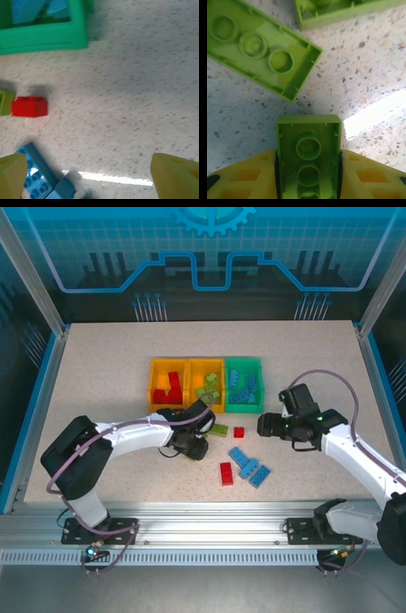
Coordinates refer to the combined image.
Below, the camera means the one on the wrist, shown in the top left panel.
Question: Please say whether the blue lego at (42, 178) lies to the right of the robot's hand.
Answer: No

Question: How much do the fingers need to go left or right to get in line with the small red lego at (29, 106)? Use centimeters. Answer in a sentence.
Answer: Taken left-right from the claw, the small red lego at (29, 106) is located 7 cm to the left.

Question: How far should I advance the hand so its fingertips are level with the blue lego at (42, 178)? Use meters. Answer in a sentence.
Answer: Ignoring sideways offset, the blue lego at (42, 178) is ahead of the fingertips along the approach axis by 0.06 m.

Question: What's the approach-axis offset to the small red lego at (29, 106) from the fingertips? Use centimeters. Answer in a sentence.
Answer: The gripper's remaining advance to be level with the small red lego at (29, 106) is 9 cm.

